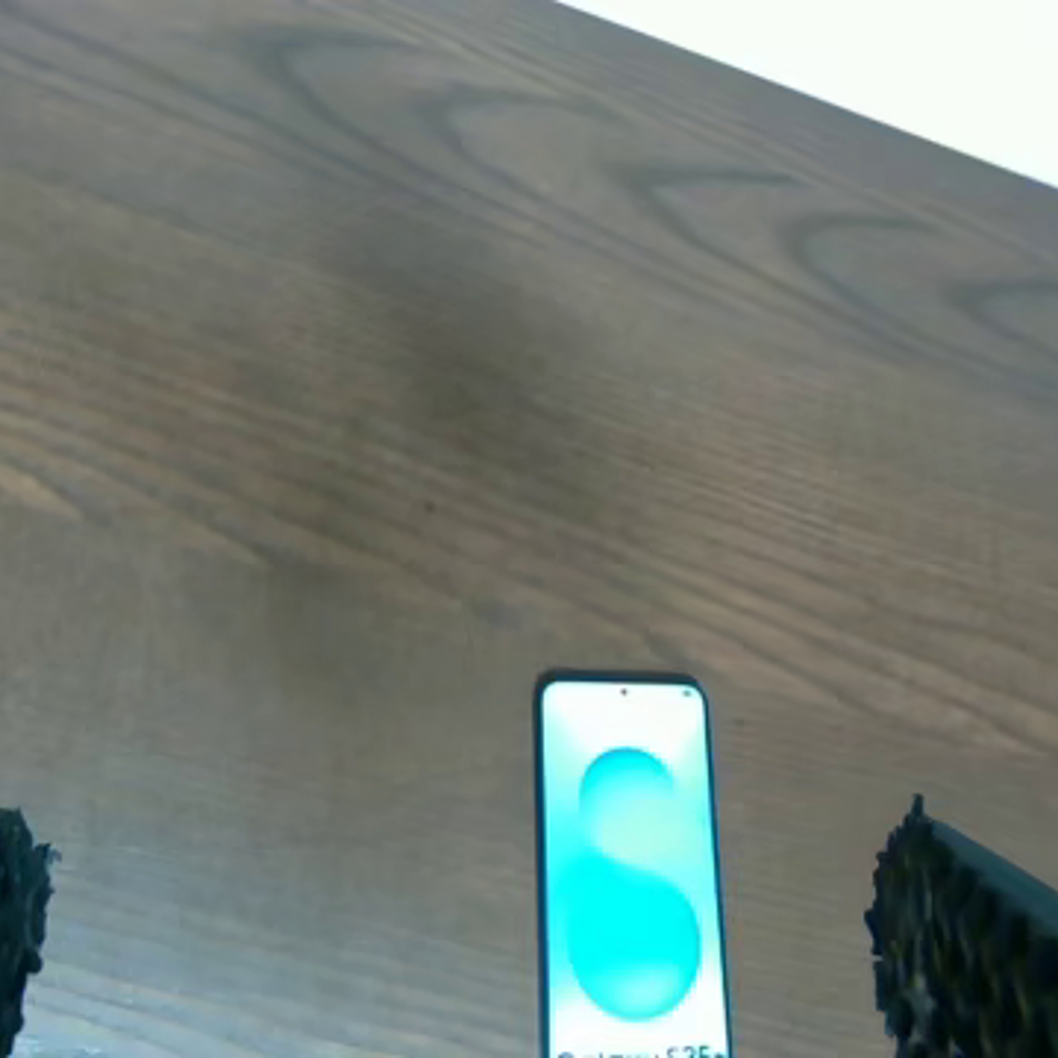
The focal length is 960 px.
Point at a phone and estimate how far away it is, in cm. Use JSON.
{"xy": [633, 983], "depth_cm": 36.7}
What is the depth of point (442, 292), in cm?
44.6
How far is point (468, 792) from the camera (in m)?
0.38
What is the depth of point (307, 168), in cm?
44.8
